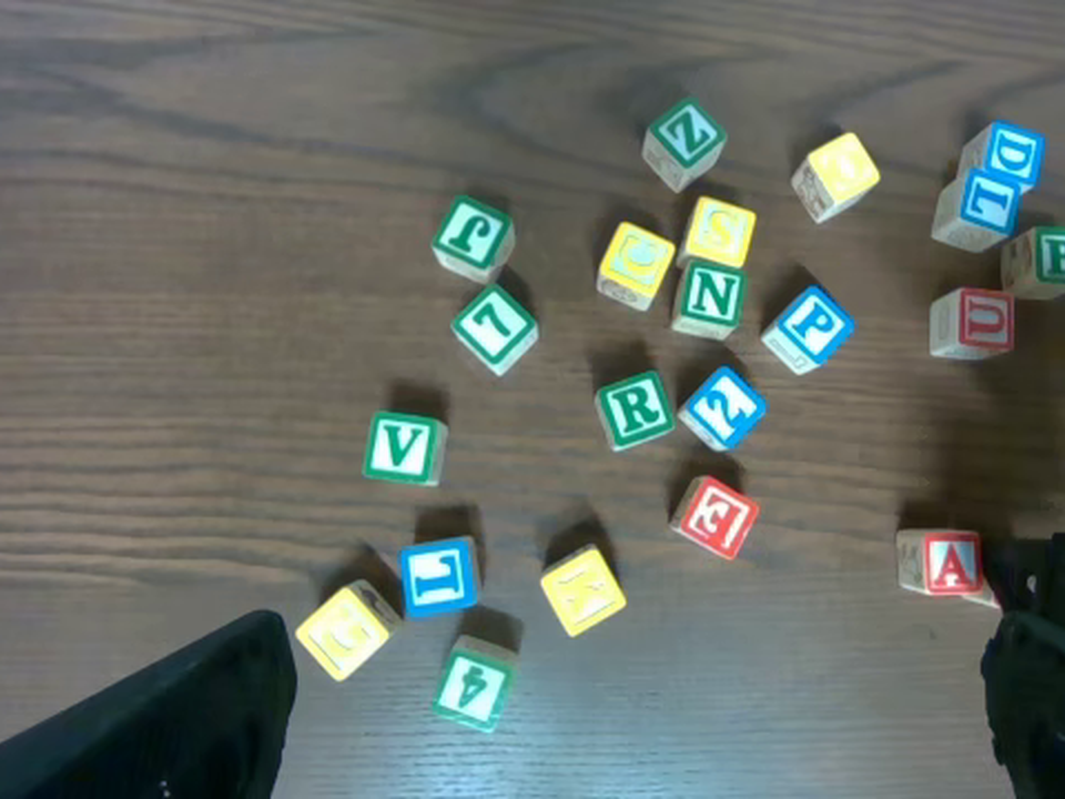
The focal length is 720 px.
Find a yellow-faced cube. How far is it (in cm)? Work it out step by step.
Location: (353, 622)
Endpoints: (326, 604), (371, 653)
Apparent size = sqrt((371 - 326)^2 + (653 - 604)^2) = 67 px
Actual size ≈ 2.9 cm
Distance from the camera = focal length * actual size / apparent size = 720 * 2.9 / 67 = 31.2 cm
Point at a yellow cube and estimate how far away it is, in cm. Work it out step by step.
Location: (580, 587)
Endpoints: (565, 559), (600, 621)
Apparent size = sqrt((600 - 565)^2 + (621 - 559)^2) = 71 px
Actual size ≈ 3.2 cm
Distance from the camera = focal length * actual size / apparent size = 720 * 3.2 / 71 = 32.5 cm
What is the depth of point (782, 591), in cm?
36.9
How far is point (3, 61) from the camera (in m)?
0.36
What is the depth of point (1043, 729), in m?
0.08
